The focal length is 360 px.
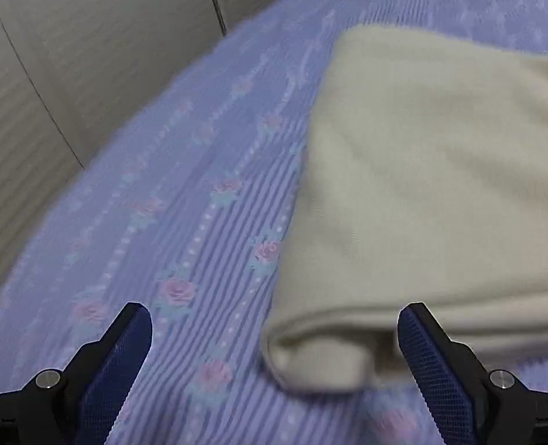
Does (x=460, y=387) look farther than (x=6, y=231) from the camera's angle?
No

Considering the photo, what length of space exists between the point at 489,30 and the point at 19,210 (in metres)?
0.904

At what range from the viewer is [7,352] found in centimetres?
20.4

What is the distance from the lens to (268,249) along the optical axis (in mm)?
226

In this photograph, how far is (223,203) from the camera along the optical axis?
0.263 meters

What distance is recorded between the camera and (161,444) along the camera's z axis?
0.148 meters

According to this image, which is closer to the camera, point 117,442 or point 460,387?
point 460,387

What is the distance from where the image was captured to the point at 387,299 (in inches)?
5.25

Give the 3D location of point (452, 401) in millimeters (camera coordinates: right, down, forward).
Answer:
(42, 43, 69)

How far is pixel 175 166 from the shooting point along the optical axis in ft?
1.008

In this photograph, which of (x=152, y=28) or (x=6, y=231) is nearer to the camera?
(x=6, y=231)

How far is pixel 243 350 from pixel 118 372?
0.340 feet

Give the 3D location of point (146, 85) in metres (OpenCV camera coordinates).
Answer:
(-0.382, -0.407, 0.959)

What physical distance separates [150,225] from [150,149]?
0.109 metres

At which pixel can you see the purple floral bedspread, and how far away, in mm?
(192, 426), 153 mm

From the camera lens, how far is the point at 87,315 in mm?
212

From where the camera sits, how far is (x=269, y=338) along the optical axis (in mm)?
142

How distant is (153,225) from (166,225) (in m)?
0.012
